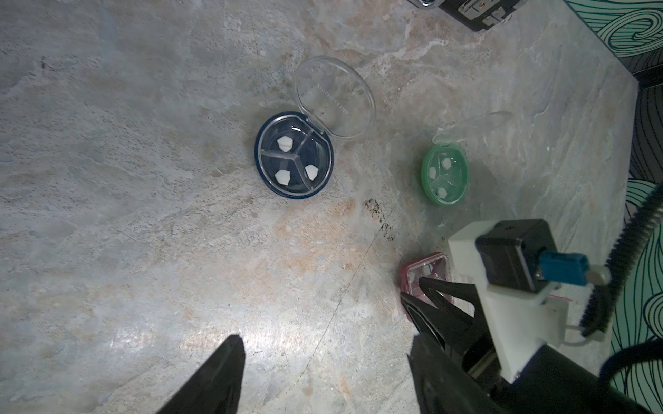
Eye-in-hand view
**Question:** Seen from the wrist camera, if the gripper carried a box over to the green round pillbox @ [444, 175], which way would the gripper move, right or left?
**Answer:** Right

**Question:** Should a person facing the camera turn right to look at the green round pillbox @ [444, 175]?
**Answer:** No

